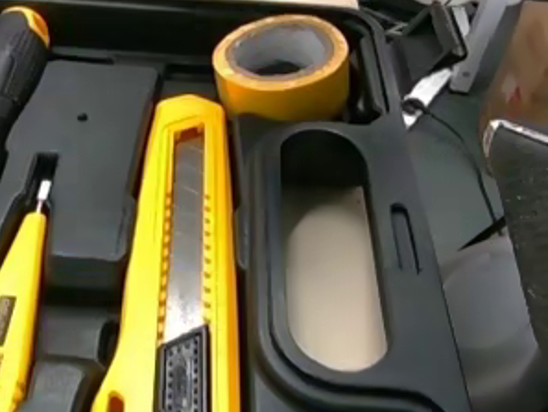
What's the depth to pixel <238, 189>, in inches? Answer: I'd say 9.0 in.
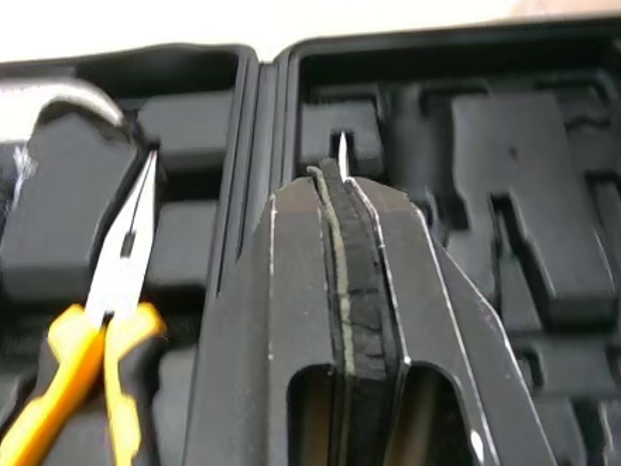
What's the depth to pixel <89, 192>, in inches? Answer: I'd say 7.7 in.
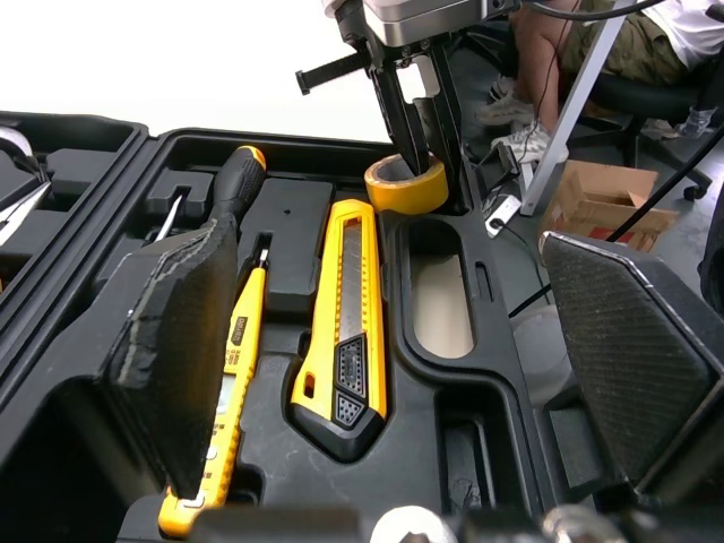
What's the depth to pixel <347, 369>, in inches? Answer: I'd say 6.8 in.
